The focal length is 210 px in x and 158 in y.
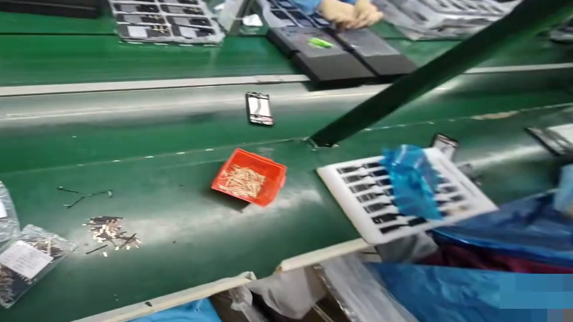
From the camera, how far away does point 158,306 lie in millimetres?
257

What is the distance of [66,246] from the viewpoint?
208 millimetres

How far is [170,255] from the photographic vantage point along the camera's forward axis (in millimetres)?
319

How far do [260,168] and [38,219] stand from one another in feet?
1.626

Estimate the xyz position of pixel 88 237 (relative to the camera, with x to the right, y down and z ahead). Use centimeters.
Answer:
(-31.3, 17.3, 24.1)

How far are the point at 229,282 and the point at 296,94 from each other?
79.4cm

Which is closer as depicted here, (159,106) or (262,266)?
(262,266)

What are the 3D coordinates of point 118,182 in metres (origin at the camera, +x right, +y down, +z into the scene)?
(-0.307, 0.044, 0.332)

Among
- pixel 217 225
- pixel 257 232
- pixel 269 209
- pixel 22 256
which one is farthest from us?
pixel 269 209

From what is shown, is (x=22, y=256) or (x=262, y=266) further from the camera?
(x=262, y=266)

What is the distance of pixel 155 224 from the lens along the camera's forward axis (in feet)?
1.098

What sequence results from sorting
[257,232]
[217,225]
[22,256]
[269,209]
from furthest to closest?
[269,209] > [257,232] > [217,225] > [22,256]

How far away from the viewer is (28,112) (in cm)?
32.0

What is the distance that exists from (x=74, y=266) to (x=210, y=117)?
58.3 centimetres

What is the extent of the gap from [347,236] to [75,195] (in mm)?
637

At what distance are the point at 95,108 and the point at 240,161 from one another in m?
0.425

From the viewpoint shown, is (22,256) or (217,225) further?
(217,225)

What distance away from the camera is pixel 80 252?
0.220 metres

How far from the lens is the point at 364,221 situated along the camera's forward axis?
0.627 m

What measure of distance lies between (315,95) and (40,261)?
1.007m

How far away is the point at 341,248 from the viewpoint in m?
0.565

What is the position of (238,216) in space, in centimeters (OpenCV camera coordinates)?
(-8.2, 15.7, 46.1)

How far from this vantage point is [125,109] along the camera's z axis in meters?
0.479
